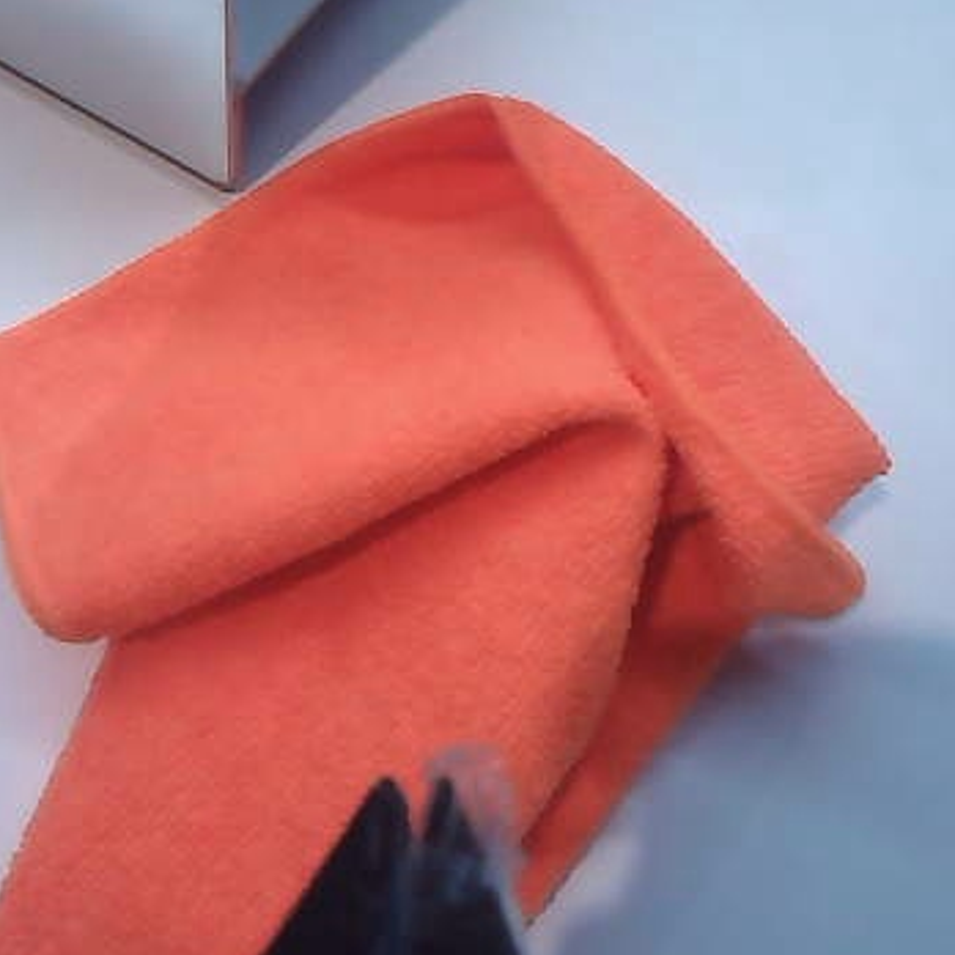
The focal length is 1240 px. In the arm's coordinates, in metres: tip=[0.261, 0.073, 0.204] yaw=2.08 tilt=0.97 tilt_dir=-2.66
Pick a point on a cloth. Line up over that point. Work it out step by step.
Cloth: pixel (432, 456)
Going straight down, the gripper lands at: (460, 847)
Error right in the picture ≈ -0.007 m
Error up in the picture ≈ 0.063 m
Picture right, in the arm's axes = (cos(yaw), sin(yaw)) = (cos(2.08), sin(2.08)) = (-0.487, 0.873)
Picture up, in the arm's axes = (-sin(yaw), cos(yaw)) = (-0.873, -0.487)
Move = error right · picture right + error up · picture up = -0.007 · (-0.487, 0.873) + 0.063 · (-0.873, -0.487) = (-0.052, -0.037) m
New position = tip + move = (0.261, 0.073) + (-0.052, -0.037) = (0.209, 0.036) m
Length of the move = √((-0.052)² + (-0.037)²) = 0.064 m
Lined up already (within 0.02 m)? 0.064 ≥ 0.02, so no
